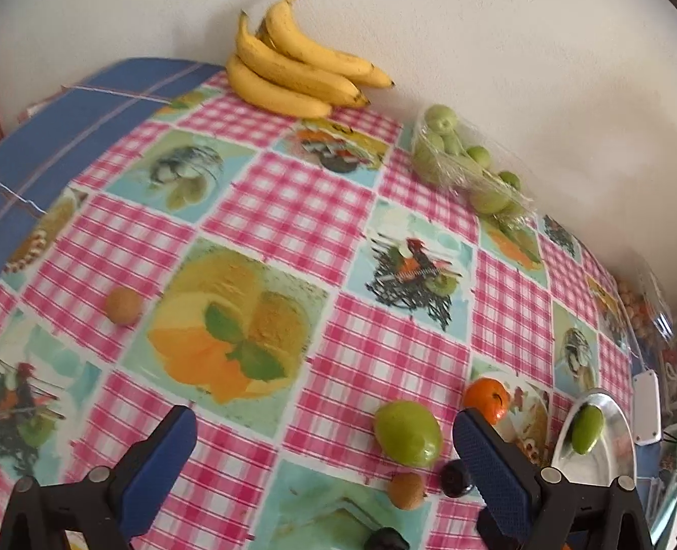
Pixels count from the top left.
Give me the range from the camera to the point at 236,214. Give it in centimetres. Around 24.8 cm.
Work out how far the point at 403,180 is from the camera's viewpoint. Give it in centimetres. Around 33.7 cm.
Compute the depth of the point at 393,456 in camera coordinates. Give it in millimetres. Around 163 mm.
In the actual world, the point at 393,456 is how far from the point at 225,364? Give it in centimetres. Around 12.0 cm.
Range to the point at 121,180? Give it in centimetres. Around 23.6 cm.
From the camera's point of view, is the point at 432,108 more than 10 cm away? Yes.
